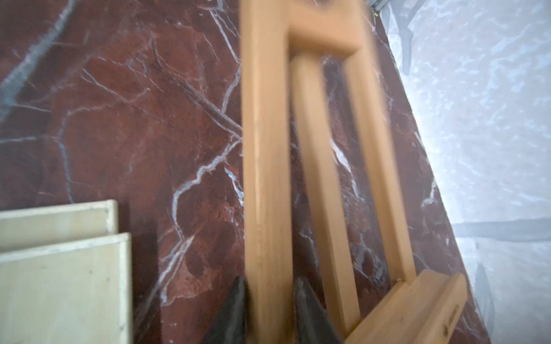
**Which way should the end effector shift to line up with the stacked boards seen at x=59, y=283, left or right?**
Left, no doubt.

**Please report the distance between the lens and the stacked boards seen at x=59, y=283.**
It's roughly 0.082 m from the lens.

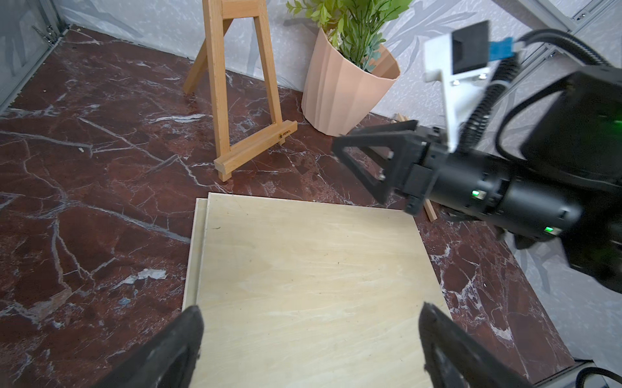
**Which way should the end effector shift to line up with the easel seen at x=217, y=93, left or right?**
Left, no doubt.

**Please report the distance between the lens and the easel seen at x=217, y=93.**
It's roughly 0.313 m from the lens.

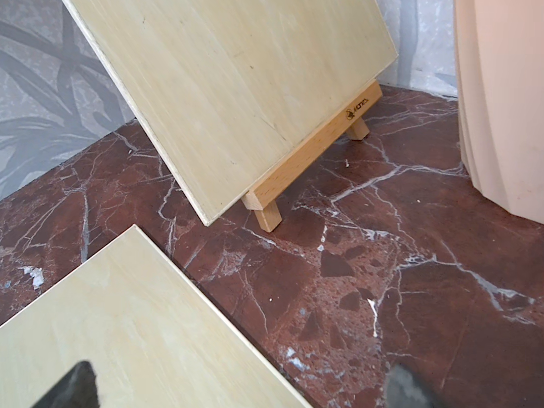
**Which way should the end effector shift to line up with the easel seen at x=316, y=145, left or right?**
Right, no doubt.

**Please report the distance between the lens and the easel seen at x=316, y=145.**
It's roughly 0.319 m from the lens.

